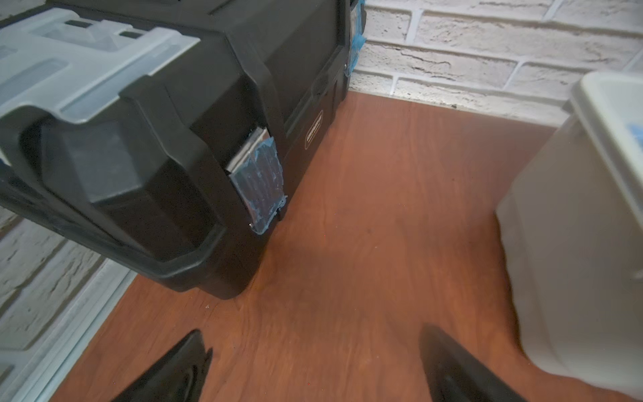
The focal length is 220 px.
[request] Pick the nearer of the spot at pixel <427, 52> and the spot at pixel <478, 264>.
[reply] the spot at pixel <478, 264>
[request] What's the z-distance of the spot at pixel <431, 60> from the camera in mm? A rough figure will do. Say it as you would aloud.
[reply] three hundred ninety-four millimetres
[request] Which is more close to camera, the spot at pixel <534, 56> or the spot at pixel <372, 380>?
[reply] the spot at pixel <372, 380>
